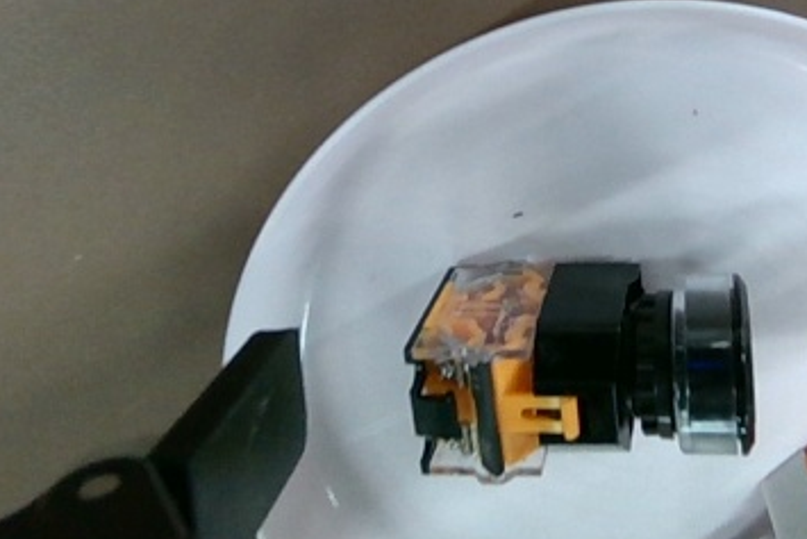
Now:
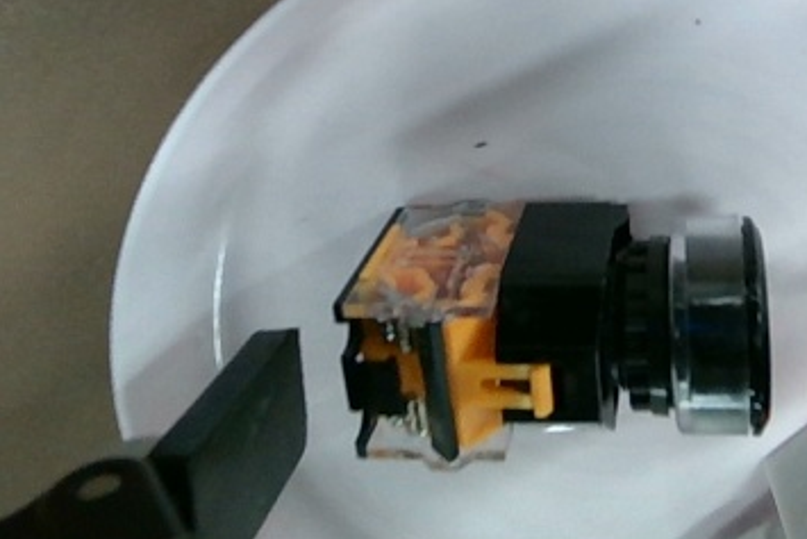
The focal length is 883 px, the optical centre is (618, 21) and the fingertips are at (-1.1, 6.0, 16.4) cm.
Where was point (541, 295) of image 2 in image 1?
[568, 340]
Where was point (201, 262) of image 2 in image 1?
[290, 314]
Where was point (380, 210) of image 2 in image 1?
[436, 269]
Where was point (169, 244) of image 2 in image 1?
[266, 301]
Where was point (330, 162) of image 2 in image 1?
[395, 231]
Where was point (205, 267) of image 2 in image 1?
[294, 317]
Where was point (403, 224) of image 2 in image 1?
[455, 281]
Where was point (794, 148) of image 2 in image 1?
[778, 215]
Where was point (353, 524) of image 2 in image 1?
[417, 532]
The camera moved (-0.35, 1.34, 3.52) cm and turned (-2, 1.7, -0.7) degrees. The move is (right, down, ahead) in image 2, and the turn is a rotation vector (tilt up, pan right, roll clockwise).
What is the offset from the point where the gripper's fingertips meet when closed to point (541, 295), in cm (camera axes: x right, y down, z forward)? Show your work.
In image 1: (568, 340)
Lens distortion: small, but the point shifts too little to triangulate reliably
Estimated depth ≈ 13.5 cm
Right of the camera = (x - centre x) · depth / focal length = (541 - 618) · 13.5 / 883 = -1.2 cm
Down from the camera = (y - centre y) · depth / focal length = (295 - 21) · 13.5 / 883 = 4.2 cm
Offset = (right, down, depth) - fingertips = (-1.2, 4.2, 13.5) - (-1.1, 6.0, 16.4) = (-0.1, -1.8, -2.9) cm
Between the fingers? no
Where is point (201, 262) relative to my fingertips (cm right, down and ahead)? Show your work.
In image 1: (290, 314)
Lens distortion: small
With the camera's turn undone = (290, 314) rotated by (2, -1.7, 0.7) degrees = (260, 279)
Parallax in x = 260 - 201 = 59 px
Pixels from centre = 260 - 618 = -358 px
Depth = (focal length · move right - pixels from centre · move ahead) / parallax = (883 · (-0.35) - (-358) · 3.52) / 59 = (-309.05 - (-1260.16)) / 59 = 951.11 / 59 = 16.1 cm
Right of the camera = (x - centre x) · depth / focal length = (201 - 618) · 16.1 / 883 = -7.6 cm
Down from the camera = (y - centre y) · depth / focal length = (262 - 21) · 16.1 / 883 = 4.4 cm
Offset = (right, down, depth) - fingertips = (-7.6, 4.4, 16.1) - (-1.1, 6.0, 16.4) = (-6.5, -1.6, -0.3) cm
Between the fingers? no
